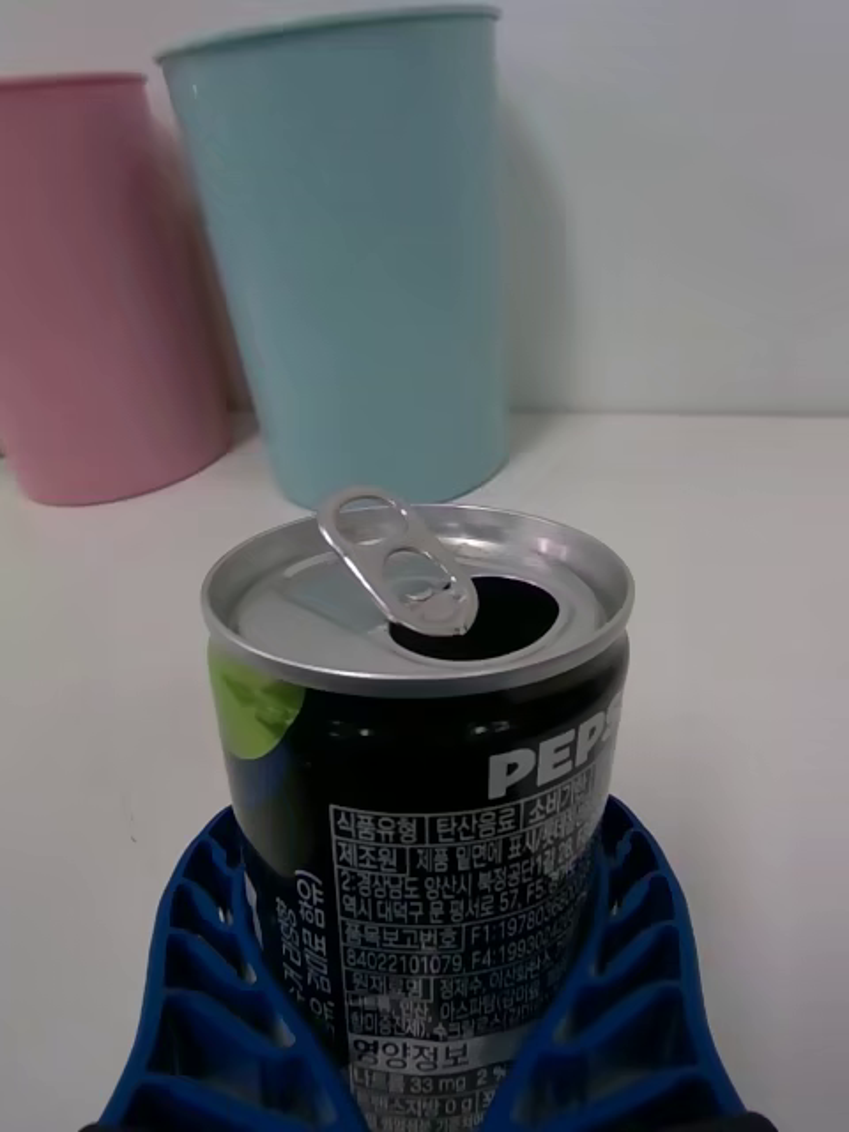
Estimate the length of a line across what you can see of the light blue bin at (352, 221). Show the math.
Real size ~ 14.0 cm
Opposite edges: (219, 265), (496, 250)
Apparent size = sqrt((496 - 219)**2 + (265 - 250)**2) = 277 px
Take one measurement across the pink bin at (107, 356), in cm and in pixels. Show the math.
Real size ~ 22.4 cm
Opposite edges: (92, 75), (118, 497)
Apparent size = sqrt((118 - 92)**2 + (497 - 75)**2) = 423 px
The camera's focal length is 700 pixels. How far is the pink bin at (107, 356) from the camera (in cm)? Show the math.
Depth = focal length * real size / apparent size = 700 * 22.4 / 423 = 37.1 cm
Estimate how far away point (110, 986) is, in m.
0.182
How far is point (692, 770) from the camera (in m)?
0.221
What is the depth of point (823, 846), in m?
0.194
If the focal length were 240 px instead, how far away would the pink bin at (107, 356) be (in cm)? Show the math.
Depth = focal length * real size / apparent size = 240 * 22.4 / 423 = 12.7 cm
